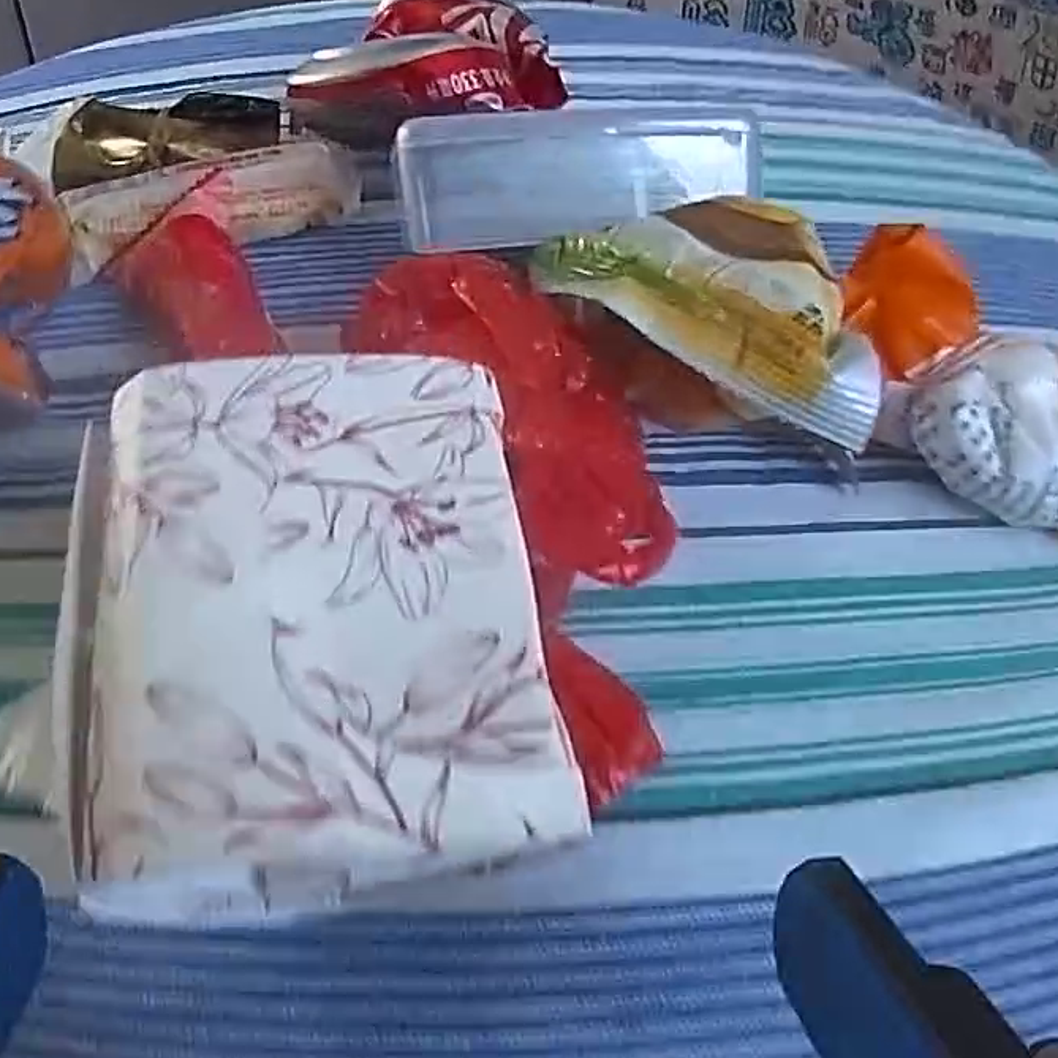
If the robot pushed the red wrapper at (470, 13) sideways toward the floral paper packet at (304, 691), would it push to the left or right, as seen by the camera?
left
If the items were listed from top to bottom as they appear in the image, would the floral paper packet at (304, 691) come before the red wrapper at (470, 13)?
no
With image rows numbered from the top starting at zero, is the row number of the floral paper packet at (304, 691) smaller than that of the red wrapper at (470, 13)?
no
Suppose a calibration error shifted a marker from the floral paper packet at (304, 691) to the red wrapper at (470, 13). In which direction is the shift, right or left?
right
